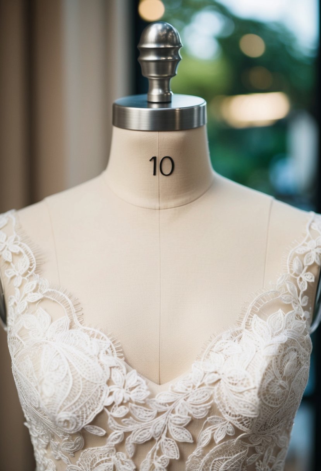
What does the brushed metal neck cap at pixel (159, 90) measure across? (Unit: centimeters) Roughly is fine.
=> Approximately 10 cm.
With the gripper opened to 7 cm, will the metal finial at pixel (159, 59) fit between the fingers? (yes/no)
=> yes
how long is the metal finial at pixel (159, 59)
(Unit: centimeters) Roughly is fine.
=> 9 cm.
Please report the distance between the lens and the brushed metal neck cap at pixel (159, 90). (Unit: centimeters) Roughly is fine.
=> Maybe 86 cm.
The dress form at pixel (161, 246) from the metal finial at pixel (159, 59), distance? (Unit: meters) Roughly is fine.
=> roughly 0.21 m
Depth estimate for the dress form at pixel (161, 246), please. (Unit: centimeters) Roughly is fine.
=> It's roughly 86 cm from the lens.
